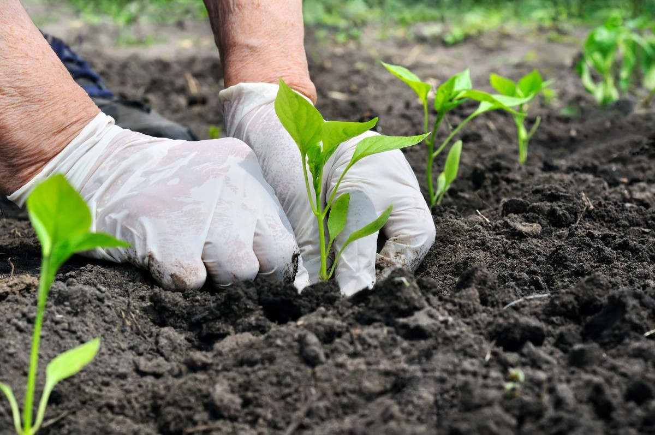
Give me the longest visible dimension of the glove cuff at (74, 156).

Roughly 7.7cm

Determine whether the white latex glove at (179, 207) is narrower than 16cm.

Yep

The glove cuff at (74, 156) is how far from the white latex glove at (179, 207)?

Roughly 8.5cm

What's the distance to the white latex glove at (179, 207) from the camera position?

Roughly 52.4cm

